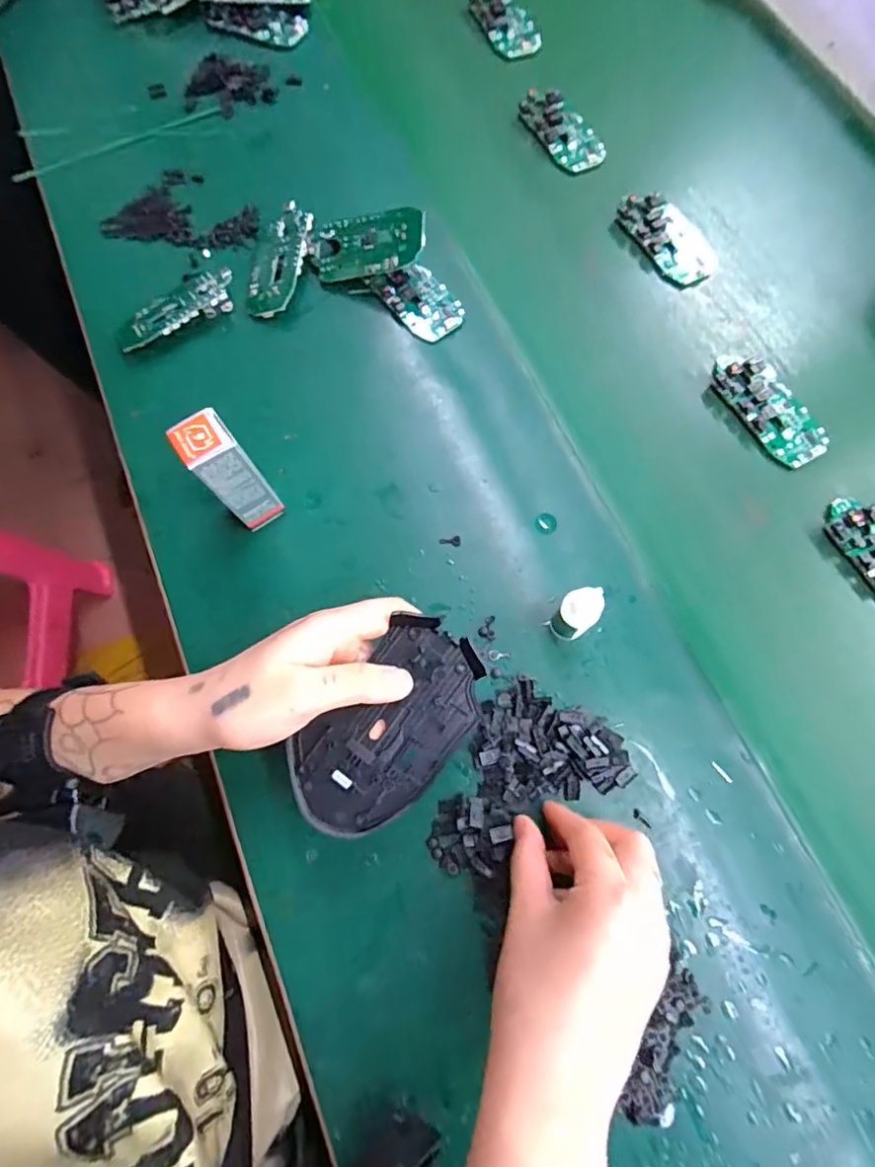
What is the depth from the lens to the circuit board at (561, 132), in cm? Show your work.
Opposite edges: (528, 91), (592, 170)
Physical size parallel to the image plane ≈ 9.0 cm
Size in pixels = √((592 - 528)² + (170 - 91)²) = 102 px
Focal length ≈ 560 px
Distance from the camera = focal length · physical size / size in pixels = 560 · 9.0 / 102 = 49.4 cm
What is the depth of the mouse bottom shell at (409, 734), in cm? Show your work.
Opposite edges: (466, 639), (309, 823)
Physical size parallel to the image plane ≈ 12.4 cm
Size in pixels = √((466 - 309)² + (823 - 639)²) = 242 px
Distance from the camera = focal length · physical size / size in pixels = 560 · 12.4 / 242 = 28.7 cm
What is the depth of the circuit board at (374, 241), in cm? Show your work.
Opposite edges: (308, 258), (425, 234)
Physical size parallel to the image plane ≈ 9.1 cm
Size in pixels = √((425 - 308)² + (258 - 234)²) = 119 px
Distance from the camera = focal length · physical size / size in pixels = 560 · 9.1 / 119 = 42.8 cm
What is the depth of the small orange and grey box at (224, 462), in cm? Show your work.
Opposite edges: (184, 419), (264, 526)
Physical size parallel to the image plane ≈ 8.2 cm
Size in pixels = √((264 - 184)² + (526 - 419)²) = 134 px
Distance from the camera = focal length · physical size / size in pixels = 560 · 8.2 / 134 = 34.3 cm
